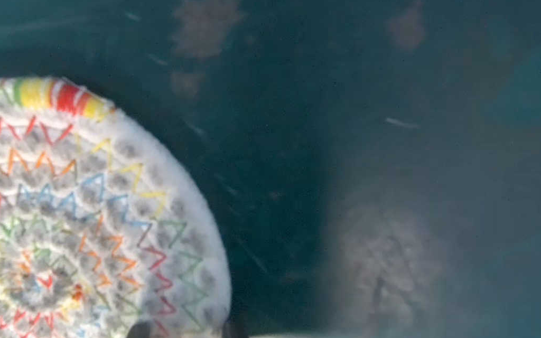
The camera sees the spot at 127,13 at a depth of 74 mm.
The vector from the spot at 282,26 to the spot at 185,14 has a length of 21 mm.
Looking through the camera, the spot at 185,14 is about 75 mm away.
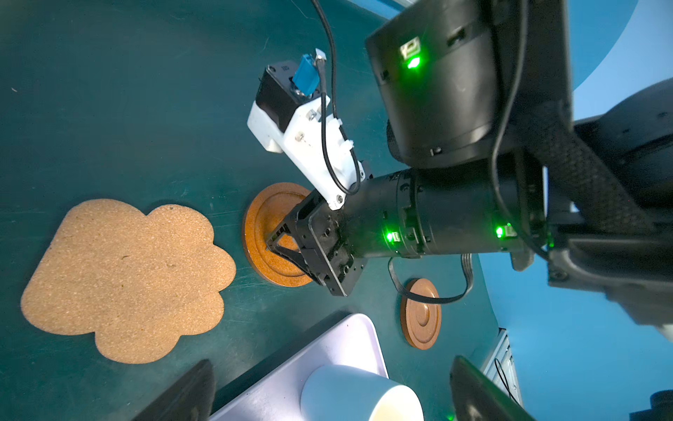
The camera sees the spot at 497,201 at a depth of 106 mm.
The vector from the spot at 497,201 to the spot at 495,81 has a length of 46 mm.
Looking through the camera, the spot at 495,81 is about 93 mm away.
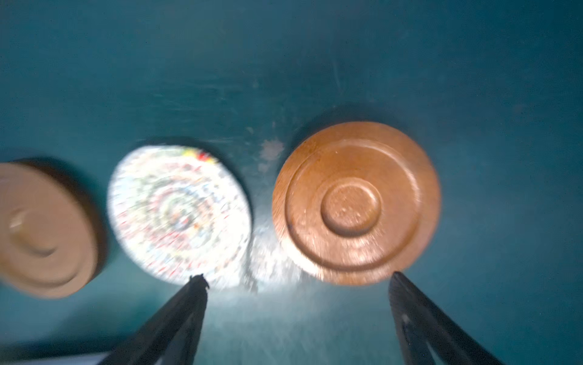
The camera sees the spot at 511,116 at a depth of 126 mm.
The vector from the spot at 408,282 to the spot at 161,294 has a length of 198 mm.
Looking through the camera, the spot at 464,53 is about 120 mm away.
